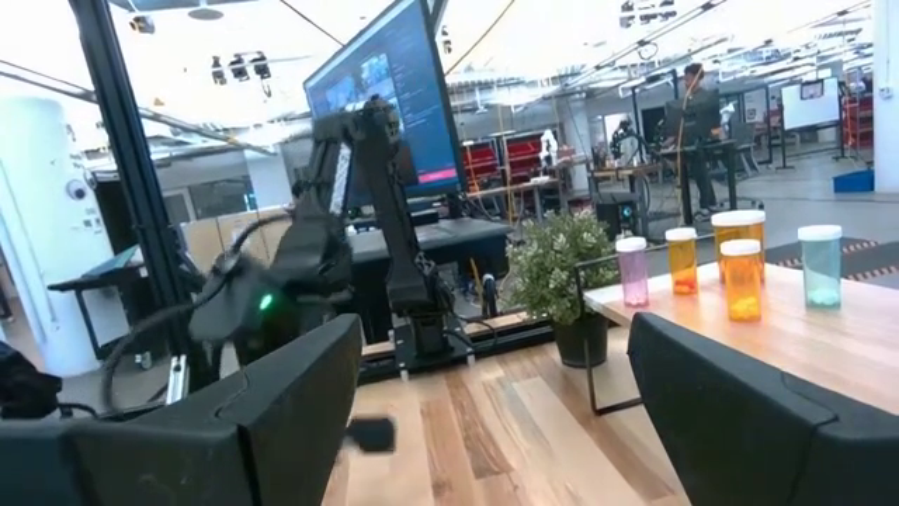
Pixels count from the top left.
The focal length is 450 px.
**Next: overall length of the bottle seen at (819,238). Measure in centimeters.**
Maybe 6.6 cm.

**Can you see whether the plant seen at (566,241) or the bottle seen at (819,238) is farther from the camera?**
Farther: the plant

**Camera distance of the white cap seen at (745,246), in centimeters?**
It's 34.6 cm away.

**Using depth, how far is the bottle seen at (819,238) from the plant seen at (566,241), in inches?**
roughly 10.9 in

